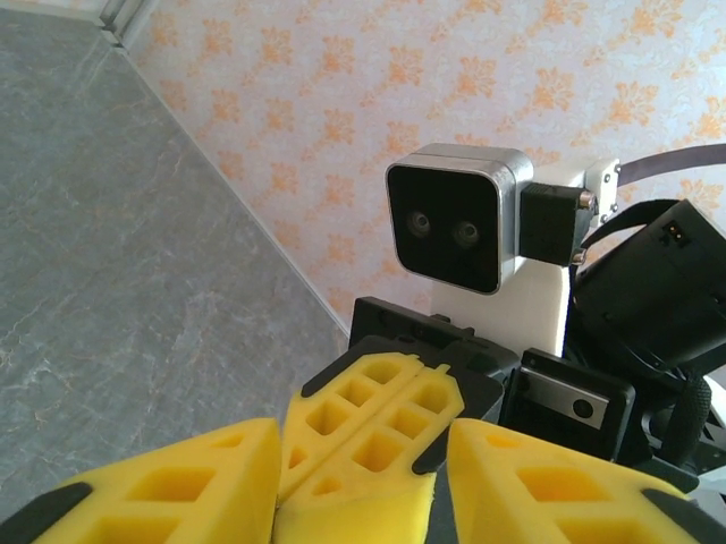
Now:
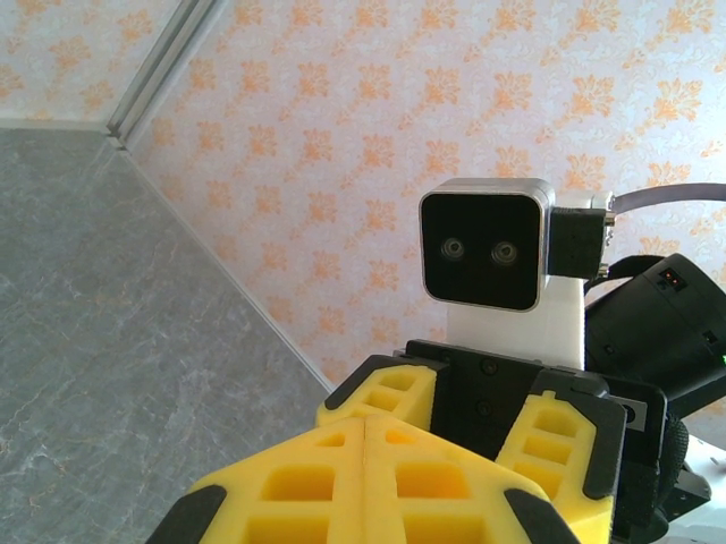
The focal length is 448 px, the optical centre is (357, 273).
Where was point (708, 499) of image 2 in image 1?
out of view
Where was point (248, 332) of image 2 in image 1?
[256, 256]
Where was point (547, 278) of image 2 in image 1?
moved
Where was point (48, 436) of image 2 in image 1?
[50, 351]
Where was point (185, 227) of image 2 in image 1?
[189, 139]
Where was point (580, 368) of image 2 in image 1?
moved
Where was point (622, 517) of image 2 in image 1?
moved
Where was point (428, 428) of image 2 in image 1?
moved
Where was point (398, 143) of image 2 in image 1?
[429, 57]
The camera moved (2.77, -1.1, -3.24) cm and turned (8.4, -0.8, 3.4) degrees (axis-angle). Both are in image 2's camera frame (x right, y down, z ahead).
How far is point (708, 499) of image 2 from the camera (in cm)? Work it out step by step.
Same point in image 1: out of view, so can't triangulate
Estimated depth ≈ 24.5 cm
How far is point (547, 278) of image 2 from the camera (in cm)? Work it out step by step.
Same point in image 1: it moved, so can't triangulate
Estimated depth ≈ 14.9 cm
